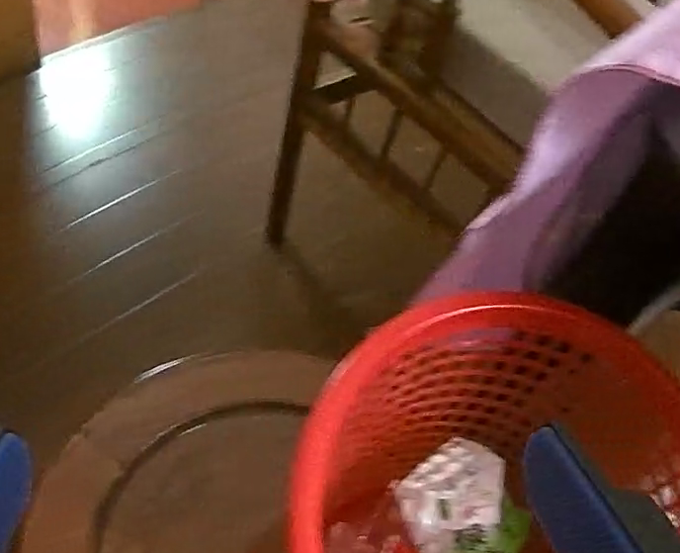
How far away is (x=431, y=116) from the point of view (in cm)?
60.5

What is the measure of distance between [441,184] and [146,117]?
0.709m

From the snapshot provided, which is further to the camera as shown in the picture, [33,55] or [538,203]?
[33,55]

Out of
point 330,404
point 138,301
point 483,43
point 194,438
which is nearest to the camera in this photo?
point 330,404

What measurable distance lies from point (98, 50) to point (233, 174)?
1.770 feet

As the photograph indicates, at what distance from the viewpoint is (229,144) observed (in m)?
1.145

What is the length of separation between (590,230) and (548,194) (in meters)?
0.062

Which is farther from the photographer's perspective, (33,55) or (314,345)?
(33,55)

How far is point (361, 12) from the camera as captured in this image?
0.670 metres

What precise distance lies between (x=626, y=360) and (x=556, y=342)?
37 millimetres

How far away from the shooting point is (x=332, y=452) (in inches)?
8.39

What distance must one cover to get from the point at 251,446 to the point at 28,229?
72.9cm

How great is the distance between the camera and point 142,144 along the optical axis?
1.103 metres

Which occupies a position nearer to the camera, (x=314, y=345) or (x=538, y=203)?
(x=538, y=203)

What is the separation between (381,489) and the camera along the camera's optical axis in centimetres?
34.6

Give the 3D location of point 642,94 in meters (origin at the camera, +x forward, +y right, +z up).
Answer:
(0.238, 0.136, 0.079)

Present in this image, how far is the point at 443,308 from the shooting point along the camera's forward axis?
263 mm

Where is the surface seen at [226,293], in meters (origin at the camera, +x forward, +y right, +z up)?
(0.927, -0.174, -0.026)

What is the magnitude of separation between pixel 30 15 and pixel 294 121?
0.889m

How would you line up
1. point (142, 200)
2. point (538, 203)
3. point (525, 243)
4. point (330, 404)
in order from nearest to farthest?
point (330, 404) → point (538, 203) → point (525, 243) → point (142, 200)

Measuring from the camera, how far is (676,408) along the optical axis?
0.262 metres

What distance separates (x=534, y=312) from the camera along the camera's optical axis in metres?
0.278

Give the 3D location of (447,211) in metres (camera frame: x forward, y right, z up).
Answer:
(0.696, 0.125, 0.075)
